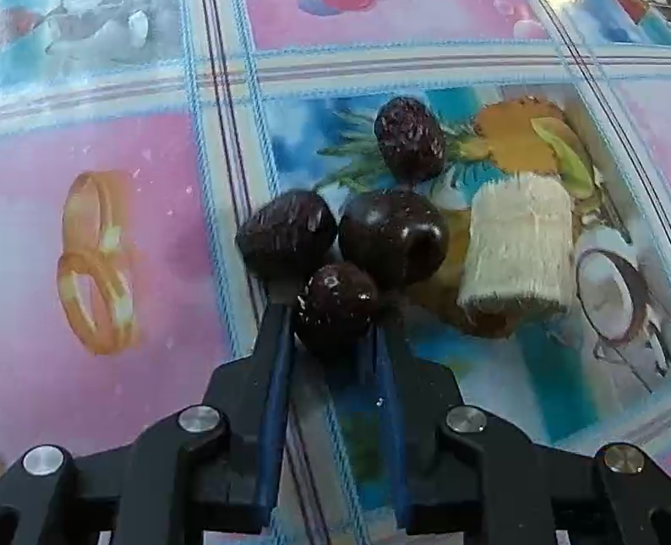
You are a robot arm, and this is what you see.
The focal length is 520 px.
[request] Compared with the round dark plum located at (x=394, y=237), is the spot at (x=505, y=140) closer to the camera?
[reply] no
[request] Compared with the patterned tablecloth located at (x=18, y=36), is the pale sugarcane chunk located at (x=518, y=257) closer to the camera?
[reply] yes
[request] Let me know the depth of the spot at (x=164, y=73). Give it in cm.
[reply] about 15.5 cm
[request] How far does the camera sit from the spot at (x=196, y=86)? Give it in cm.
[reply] about 15.5 cm
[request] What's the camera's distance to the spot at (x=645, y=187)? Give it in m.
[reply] about 0.174 m
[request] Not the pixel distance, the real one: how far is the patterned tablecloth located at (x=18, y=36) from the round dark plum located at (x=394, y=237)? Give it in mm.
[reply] about 152 mm
